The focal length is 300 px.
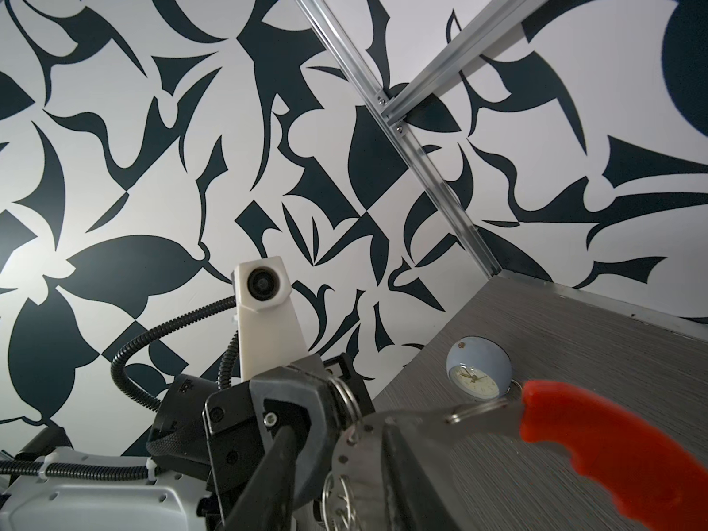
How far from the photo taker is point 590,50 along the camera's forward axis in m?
0.288

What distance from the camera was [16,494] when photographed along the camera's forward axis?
0.247 metres

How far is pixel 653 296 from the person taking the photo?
423 millimetres

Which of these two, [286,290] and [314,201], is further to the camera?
[314,201]

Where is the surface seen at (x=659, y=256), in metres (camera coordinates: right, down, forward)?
(0.369, -0.009, 0.378)

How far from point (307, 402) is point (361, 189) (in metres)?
0.564

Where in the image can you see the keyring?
(517, 384)

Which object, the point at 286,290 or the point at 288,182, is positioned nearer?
the point at 286,290

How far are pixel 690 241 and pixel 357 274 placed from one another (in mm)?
495

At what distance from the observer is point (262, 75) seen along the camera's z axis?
1.865 ft

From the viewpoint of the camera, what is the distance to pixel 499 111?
0.415 metres

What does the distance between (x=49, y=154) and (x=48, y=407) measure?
0.465 metres

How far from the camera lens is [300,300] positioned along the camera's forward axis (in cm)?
65.7

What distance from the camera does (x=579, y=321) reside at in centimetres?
47.2

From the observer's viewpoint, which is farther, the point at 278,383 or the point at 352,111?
the point at 352,111

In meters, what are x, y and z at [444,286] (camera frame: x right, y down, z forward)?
(0.217, 0.050, 0.737)

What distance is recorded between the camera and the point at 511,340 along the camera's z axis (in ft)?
1.731

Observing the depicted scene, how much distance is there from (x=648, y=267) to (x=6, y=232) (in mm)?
1010
